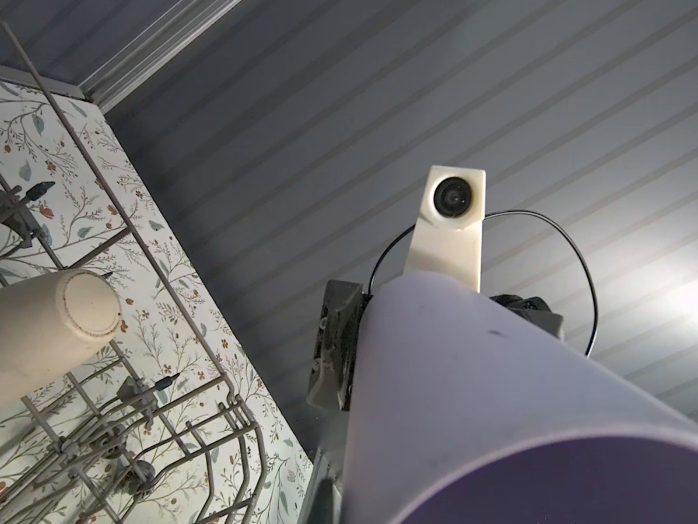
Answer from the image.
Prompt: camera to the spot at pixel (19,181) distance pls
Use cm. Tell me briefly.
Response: Around 44.9 centimeters.

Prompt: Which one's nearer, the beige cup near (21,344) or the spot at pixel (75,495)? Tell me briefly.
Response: That's the beige cup near (21,344).

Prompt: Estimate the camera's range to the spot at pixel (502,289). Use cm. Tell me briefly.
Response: Estimated at 67.6 centimeters.

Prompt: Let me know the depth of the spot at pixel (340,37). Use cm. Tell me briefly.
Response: Around 63.4 centimeters.

